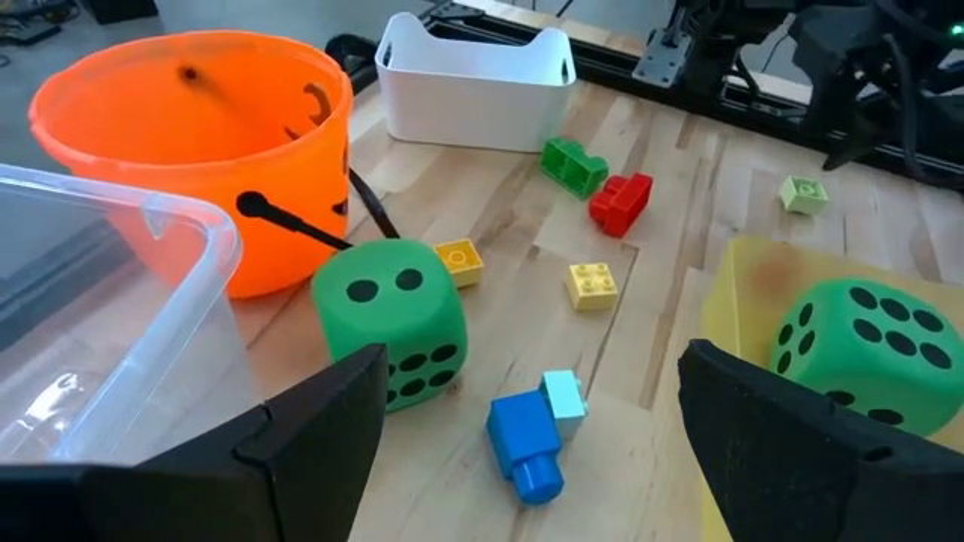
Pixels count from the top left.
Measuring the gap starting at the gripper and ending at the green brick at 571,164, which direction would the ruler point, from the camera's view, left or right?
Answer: Right
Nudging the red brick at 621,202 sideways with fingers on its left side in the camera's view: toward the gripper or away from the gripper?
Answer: Away from the gripper
